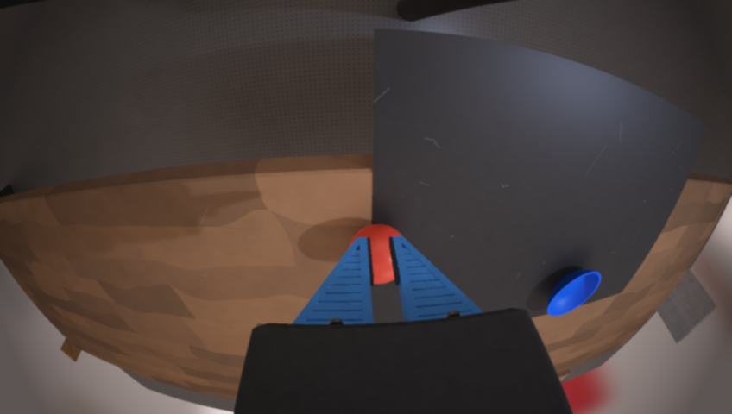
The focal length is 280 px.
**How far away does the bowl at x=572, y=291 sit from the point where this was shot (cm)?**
28.1 cm.

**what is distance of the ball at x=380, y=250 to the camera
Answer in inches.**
7.0 in.

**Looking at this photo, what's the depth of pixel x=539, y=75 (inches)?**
5.7 in.

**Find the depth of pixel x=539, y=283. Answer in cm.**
26.9 cm.

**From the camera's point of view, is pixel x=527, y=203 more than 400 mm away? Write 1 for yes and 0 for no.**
0

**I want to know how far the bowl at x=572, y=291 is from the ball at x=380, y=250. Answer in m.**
0.291 m.

